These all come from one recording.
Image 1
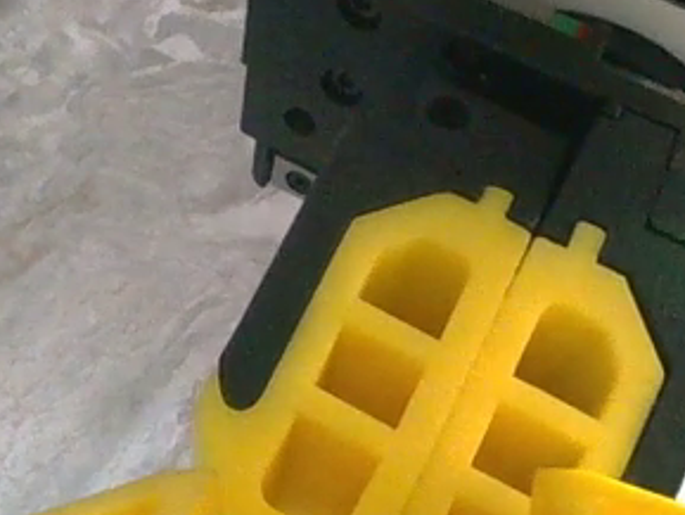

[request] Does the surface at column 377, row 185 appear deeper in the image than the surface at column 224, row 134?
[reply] No
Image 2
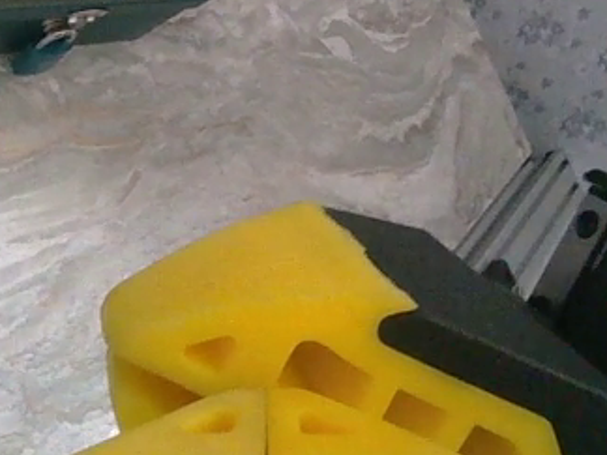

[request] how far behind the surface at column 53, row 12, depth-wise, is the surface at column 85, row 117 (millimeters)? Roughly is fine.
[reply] 83 millimetres
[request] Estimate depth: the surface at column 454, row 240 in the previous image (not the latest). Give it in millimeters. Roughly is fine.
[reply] 110 millimetres
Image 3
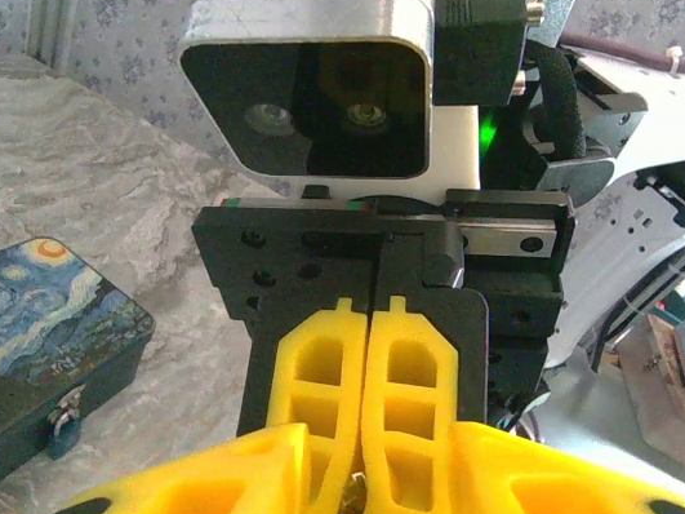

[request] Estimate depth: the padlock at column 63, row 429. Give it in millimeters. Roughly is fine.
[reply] 376 millimetres
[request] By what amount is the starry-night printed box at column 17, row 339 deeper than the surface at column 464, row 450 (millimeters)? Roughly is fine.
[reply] 285 millimetres
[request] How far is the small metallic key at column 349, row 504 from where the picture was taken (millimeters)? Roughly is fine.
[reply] 100 millimetres
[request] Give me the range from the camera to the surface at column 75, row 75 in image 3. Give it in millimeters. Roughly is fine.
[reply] 848 millimetres
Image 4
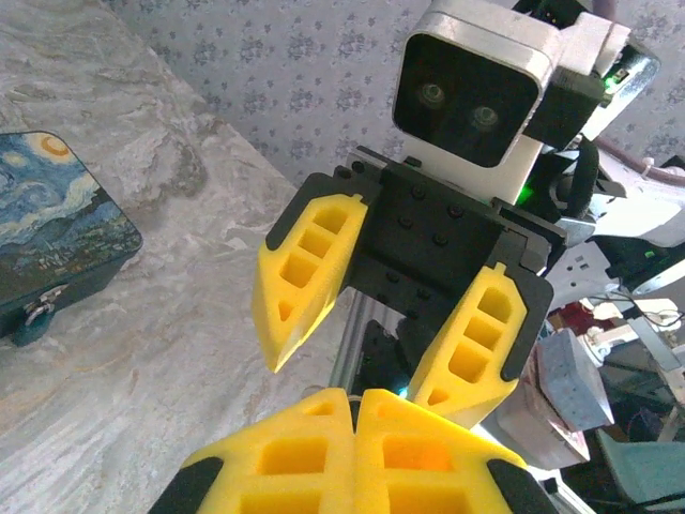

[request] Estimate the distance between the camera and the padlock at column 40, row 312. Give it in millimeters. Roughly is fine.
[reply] 309 millimetres
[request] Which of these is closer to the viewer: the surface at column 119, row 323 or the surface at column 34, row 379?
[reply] The surface at column 34, row 379
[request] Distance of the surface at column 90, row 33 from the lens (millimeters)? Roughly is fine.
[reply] 588 millimetres
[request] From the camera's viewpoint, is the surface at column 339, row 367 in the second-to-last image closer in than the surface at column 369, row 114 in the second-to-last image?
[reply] No
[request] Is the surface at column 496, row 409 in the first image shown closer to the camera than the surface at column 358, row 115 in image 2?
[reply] Yes
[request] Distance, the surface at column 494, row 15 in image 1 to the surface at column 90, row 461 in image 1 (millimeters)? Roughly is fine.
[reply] 342 millimetres
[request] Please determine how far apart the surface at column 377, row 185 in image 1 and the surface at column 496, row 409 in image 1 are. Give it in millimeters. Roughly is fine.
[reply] 30 millimetres
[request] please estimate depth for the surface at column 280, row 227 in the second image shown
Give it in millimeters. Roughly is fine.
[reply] 110 millimetres
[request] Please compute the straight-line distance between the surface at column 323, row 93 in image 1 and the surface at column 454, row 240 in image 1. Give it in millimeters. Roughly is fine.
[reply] 41 millimetres
